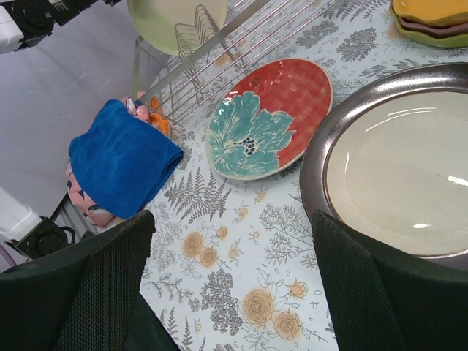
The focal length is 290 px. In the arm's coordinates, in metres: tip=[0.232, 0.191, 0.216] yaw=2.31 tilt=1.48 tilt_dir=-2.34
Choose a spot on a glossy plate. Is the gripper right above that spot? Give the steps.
Glossy plate: pixel (262, 127)
Spot straight below the gripper: (348, 288)
Offset right in the picture: about -0.076 m
Offset up in the picture: about 0.246 m
Picture right, in the arm's axes = (cos(yaw), sin(yaw)) = (cos(2.31), sin(2.31)) = (-0.674, 0.739)
Picture up, in the arm's axes = (-sin(yaw), cos(yaw)) = (-0.739, -0.674)
Move = offset right * picture right + offset up * picture up = -0.076 * (-0.674, 0.739) + 0.246 * (-0.739, -0.674) = (-0.131, -0.222) m
Target = tip + move = (0.232, 0.191) + (-0.131, -0.222) = (0.101, -0.031) m
Length of the move = sqrt((-0.131)^2 + (-0.222)^2) = 0.258 m
Lined up (within 0.02 m)? 0.258 >= 0.02, so no
